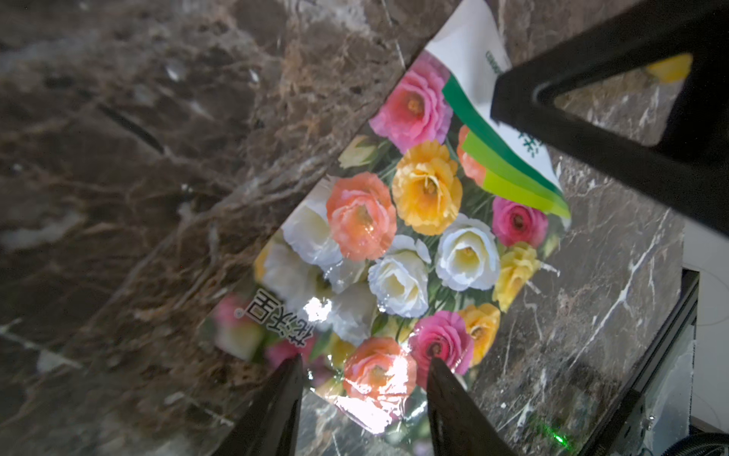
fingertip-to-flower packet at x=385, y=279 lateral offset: Right 1.0cm.
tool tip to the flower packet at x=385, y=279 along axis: 2.5cm.
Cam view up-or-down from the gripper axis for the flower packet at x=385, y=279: Up.
